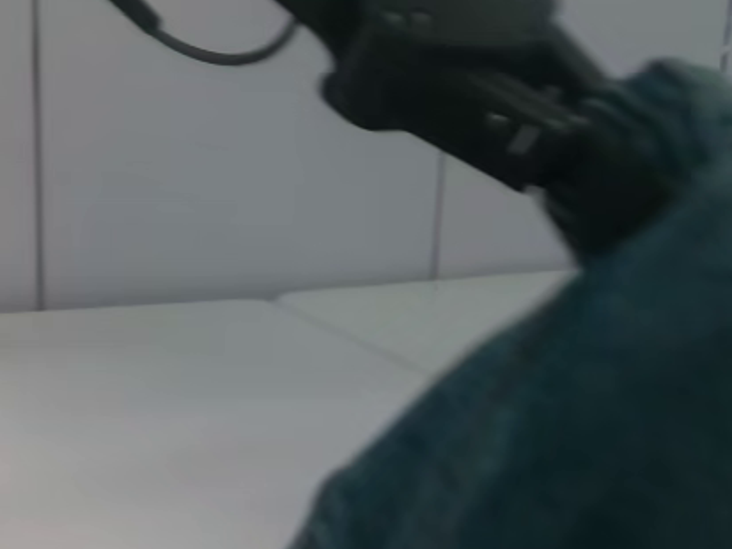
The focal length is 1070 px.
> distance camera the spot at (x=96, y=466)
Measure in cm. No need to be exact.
57 cm, roughly.
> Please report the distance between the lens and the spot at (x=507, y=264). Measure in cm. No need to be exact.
Maybe 114 cm.
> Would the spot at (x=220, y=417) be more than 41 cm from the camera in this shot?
yes
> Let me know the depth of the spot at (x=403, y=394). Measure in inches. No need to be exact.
Depth: 29 in.
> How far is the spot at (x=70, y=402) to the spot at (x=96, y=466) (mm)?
~107 mm
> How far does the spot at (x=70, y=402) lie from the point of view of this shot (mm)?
It's 669 mm away.
